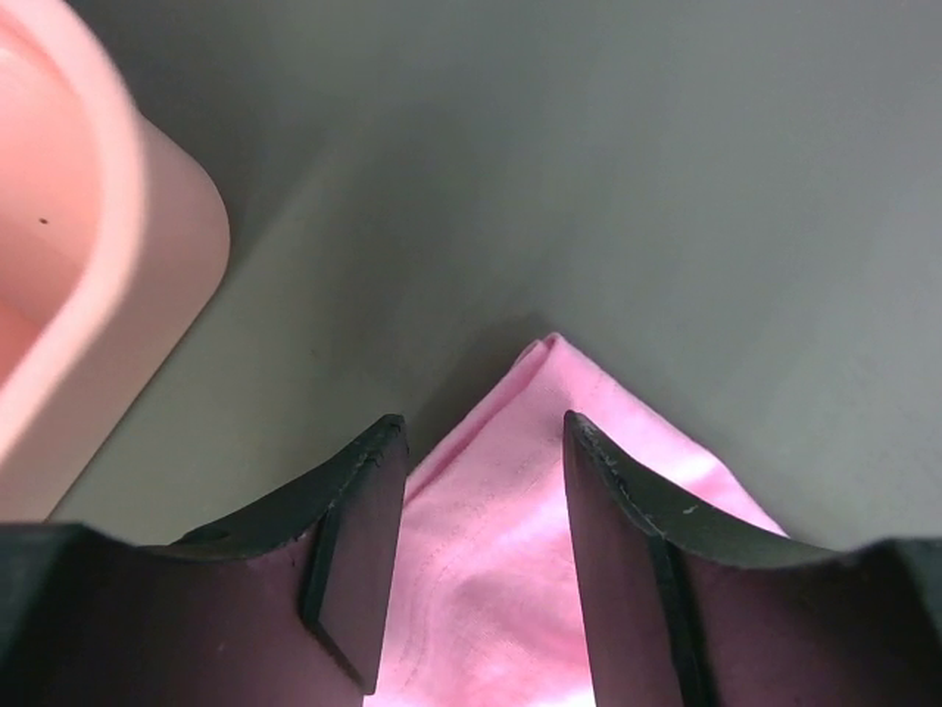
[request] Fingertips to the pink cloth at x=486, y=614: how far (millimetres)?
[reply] roughly 55 millimetres
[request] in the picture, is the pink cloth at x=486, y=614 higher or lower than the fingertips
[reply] lower
